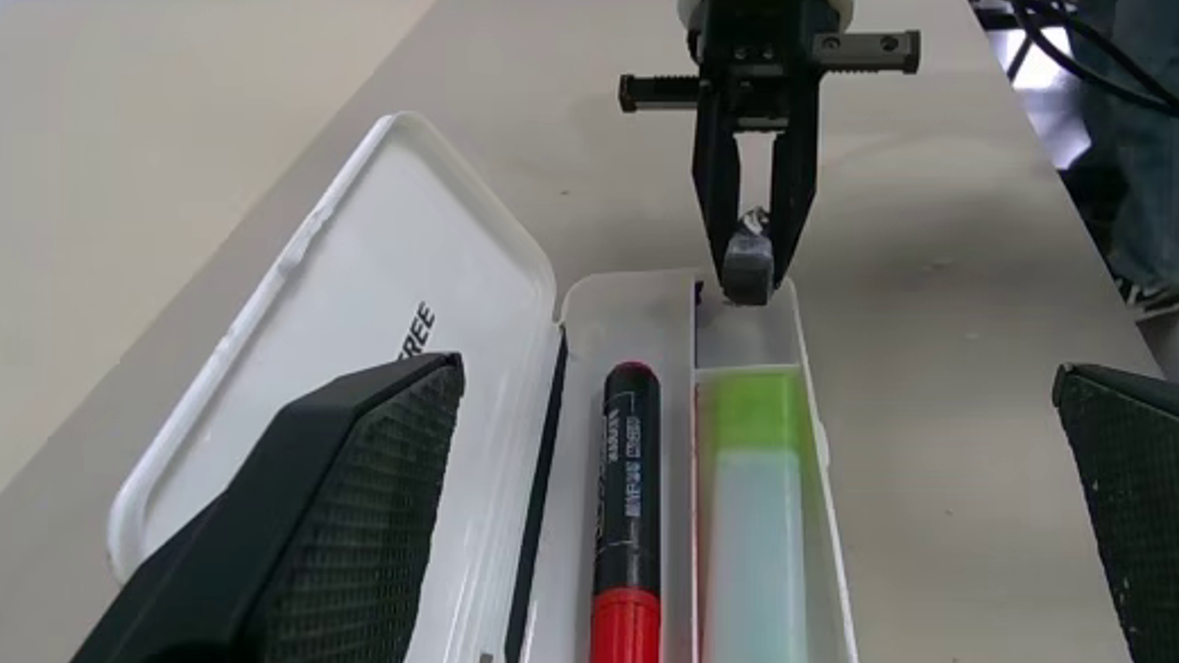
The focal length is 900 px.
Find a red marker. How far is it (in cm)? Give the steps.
Location: (623, 544)
Edges: (597, 550), (660, 551)
Size in pixels = √((660 - 597)² + (551 - 550)²) = 63 px
True size ≈ 1.7 cm
Distance from the camera = focal length × true size / size in pixels = 900 × 1.7 / 63 = 24.3 cm
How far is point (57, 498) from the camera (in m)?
0.294
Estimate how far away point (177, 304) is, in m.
0.385
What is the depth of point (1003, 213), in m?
0.391
